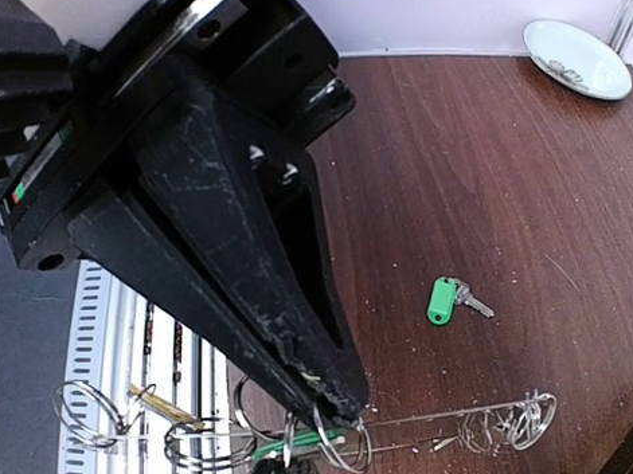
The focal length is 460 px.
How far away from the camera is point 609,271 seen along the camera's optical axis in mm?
438

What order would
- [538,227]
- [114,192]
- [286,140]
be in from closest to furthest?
[114,192]
[286,140]
[538,227]

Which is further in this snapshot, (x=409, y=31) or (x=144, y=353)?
(x=409, y=31)

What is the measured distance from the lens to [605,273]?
1.433 ft

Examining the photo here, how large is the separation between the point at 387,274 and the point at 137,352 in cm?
24.8

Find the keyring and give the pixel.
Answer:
(507, 426)

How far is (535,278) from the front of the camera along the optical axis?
435 millimetres

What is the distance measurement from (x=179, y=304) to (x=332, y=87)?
74 mm

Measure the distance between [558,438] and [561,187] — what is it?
29.1 centimetres

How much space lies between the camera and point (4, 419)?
0.344 meters

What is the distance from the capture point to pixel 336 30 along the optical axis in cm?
65.9

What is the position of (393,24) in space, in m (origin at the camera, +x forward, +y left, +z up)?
(0.655, -0.124, 0.329)

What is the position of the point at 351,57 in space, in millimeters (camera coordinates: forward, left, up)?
(619, -53, 256)

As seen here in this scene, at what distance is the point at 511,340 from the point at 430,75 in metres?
0.377

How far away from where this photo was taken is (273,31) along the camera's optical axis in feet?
0.337

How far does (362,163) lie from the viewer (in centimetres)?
51.2

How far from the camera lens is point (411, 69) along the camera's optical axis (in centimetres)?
60.5

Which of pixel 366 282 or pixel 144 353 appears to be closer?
pixel 144 353
